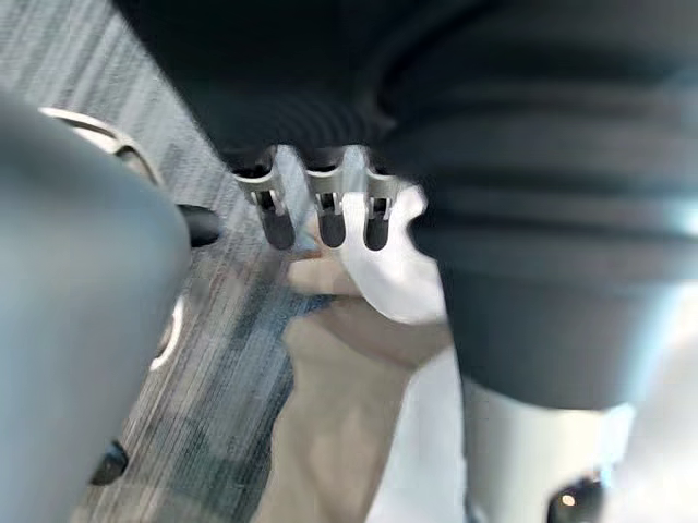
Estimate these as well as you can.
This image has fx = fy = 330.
How far does the camera sit from point <155, 426>?
[A] 109mm
[B] 537mm
[C] 185mm
[D] 315mm
B
How far does the camera sit from point <458, 223>?
[A] 60mm
[B] 103mm
A
How far does the camera sit from point <75, 190>?
[A] 154mm
[B] 262mm
A
How far does the camera sit from point <85, 394>?
[A] 33mm
[B] 154mm
[C] 71mm
B
How far does the camera sit from point <201, 461>?
[A] 312mm
[B] 97mm
[C] 560mm
[D] 174mm
C
How far does the camera sit from point <110, 248>?
[A] 162mm
[B] 92mm
A
How far off is point <75, 190> from point <201, 461>?
[A] 373mm
[B] 558mm
[C] 250mm
[D] 167mm
B
How far off is point <458, 223> from point <664, 69>?
[A] 34mm
[B] 9mm
[C] 5mm
[D] 17mm
A
